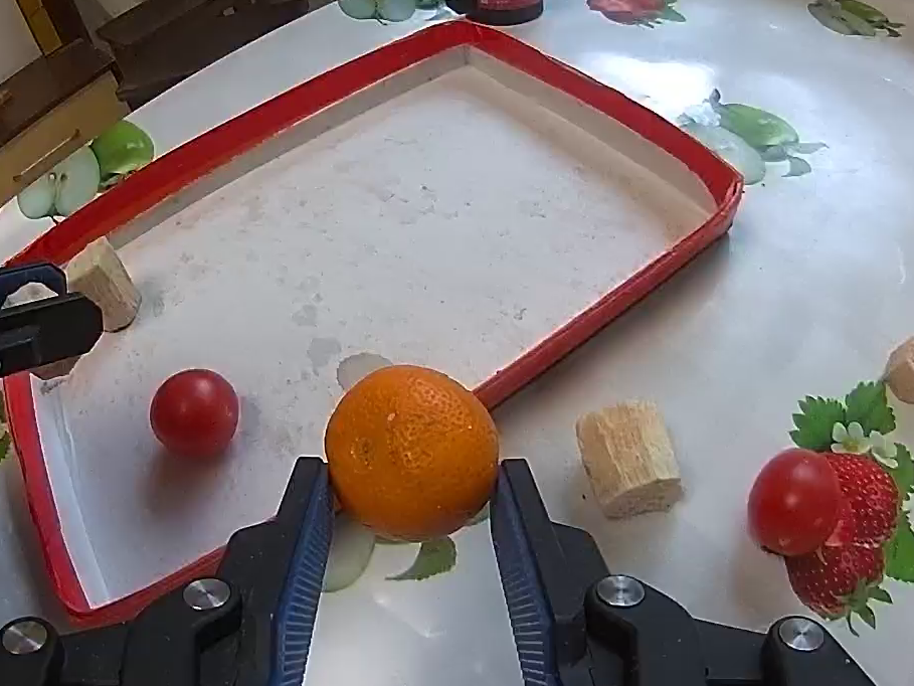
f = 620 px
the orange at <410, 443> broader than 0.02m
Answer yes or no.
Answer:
Yes.
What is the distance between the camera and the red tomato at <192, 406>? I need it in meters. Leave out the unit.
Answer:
0.202
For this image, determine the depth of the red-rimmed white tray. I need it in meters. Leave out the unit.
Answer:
0.279
